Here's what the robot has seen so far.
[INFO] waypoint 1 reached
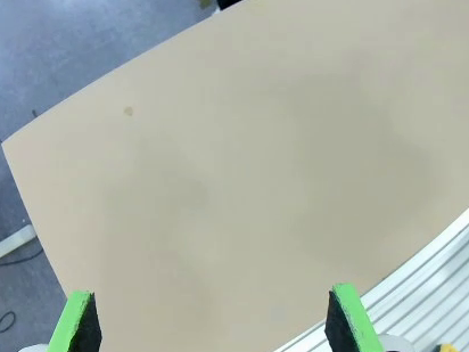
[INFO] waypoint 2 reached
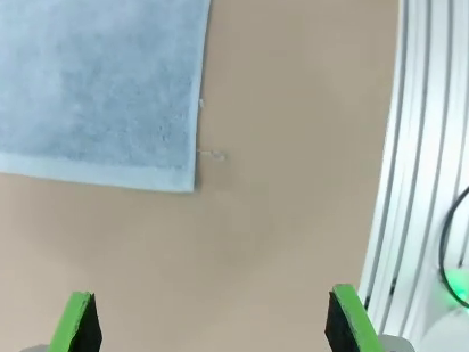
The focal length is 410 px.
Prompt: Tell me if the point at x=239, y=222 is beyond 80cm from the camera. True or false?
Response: False.

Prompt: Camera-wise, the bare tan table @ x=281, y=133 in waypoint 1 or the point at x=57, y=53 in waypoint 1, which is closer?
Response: bare tan table @ x=281, y=133 in waypoint 1

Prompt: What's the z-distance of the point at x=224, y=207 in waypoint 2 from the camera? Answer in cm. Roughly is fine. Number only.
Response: 35

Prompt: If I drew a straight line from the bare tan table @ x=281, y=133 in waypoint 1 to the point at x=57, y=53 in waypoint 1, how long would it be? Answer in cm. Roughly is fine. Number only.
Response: 156

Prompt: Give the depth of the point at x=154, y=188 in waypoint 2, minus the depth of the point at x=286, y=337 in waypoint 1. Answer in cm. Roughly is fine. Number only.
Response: -27

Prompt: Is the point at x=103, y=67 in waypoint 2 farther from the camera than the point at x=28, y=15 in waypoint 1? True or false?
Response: False.

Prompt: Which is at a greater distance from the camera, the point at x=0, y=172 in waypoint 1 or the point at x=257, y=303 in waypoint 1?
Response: point at x=0, y=172 in waypoint 1

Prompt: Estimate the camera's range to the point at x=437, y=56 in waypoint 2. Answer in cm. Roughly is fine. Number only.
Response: 44

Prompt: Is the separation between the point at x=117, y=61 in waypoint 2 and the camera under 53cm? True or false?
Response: True.

